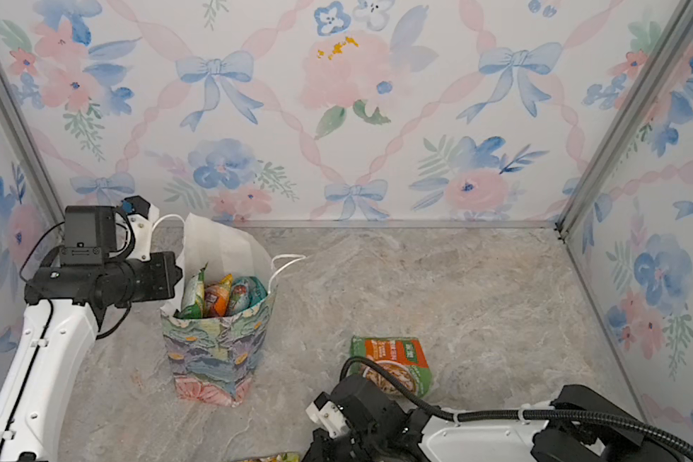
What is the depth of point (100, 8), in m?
0.895
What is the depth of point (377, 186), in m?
1.192
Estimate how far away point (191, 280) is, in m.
0.886
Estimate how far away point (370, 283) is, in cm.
112.7
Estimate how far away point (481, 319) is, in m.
1.069
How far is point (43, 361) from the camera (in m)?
0.493
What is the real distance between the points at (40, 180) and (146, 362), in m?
0.470
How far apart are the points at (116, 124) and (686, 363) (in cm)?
113.5
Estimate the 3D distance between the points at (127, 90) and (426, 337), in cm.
75.3
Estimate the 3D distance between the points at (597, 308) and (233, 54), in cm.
92.3
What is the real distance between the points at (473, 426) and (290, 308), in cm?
53.9
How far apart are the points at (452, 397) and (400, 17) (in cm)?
67.8
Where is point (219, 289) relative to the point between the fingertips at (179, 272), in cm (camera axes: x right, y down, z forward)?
5.3, 2.9, 7.4
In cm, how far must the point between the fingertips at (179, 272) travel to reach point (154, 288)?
10.5
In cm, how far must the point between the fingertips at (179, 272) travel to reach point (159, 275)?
10.7
